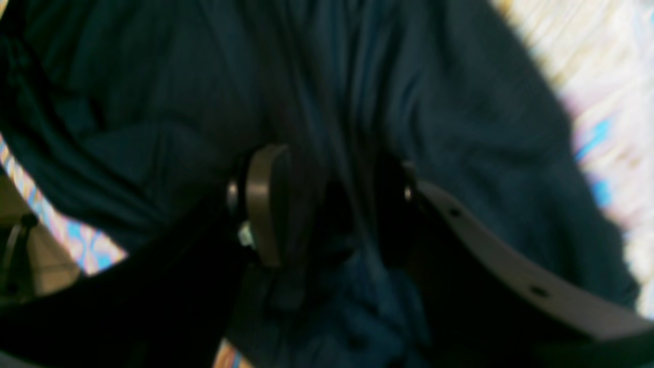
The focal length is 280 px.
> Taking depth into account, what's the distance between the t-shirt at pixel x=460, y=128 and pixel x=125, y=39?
262 millimetres
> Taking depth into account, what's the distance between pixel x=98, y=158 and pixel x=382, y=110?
235 millimetres
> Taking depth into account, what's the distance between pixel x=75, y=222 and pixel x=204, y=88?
165 millimetres
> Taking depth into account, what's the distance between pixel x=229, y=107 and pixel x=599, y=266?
254 millimetres
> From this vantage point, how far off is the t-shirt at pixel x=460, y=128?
173 millimetres
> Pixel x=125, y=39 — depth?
223 millimetres
